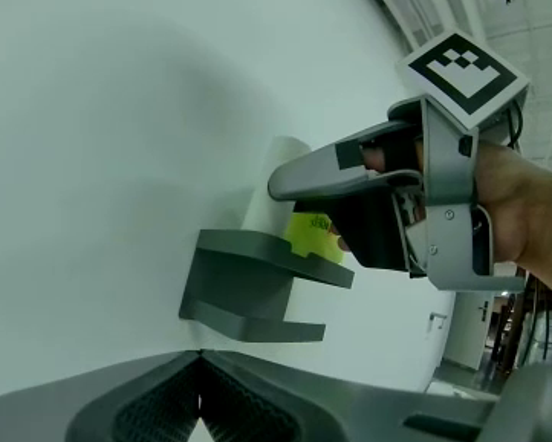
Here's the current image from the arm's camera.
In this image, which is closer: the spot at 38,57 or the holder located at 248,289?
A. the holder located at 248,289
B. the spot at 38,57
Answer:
B
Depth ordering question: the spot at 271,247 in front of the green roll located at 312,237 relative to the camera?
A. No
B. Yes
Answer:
B
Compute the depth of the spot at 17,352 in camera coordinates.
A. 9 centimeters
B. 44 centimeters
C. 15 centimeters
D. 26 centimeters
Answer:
A
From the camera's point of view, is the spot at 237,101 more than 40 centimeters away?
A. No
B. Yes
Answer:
A
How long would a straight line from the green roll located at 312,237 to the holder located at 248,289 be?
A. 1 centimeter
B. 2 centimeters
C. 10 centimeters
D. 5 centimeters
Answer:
C
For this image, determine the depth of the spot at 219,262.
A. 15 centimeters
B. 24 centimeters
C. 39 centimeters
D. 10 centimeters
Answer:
B
